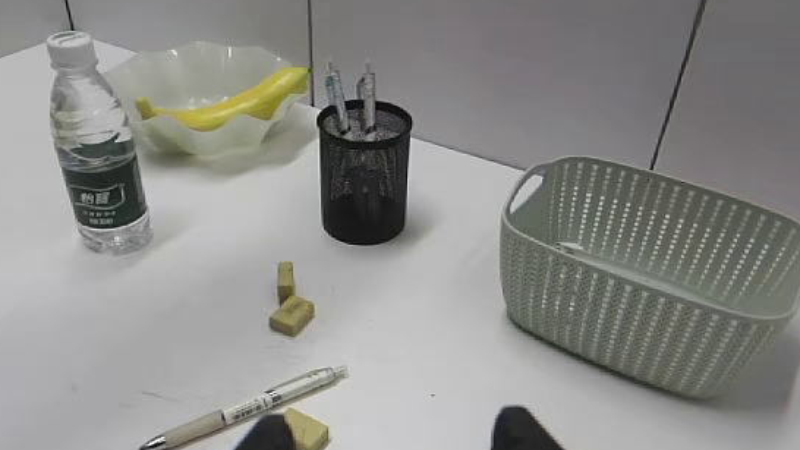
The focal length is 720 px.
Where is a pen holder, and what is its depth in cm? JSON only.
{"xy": [362, 166], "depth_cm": 59.2}
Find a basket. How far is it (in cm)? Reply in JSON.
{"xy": [607, 241], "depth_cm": 61.6}
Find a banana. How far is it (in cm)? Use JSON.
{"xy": [258, 101], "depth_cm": 75.0}
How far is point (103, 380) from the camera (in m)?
0.50
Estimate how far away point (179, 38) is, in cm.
90.7
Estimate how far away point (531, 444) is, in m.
0.10
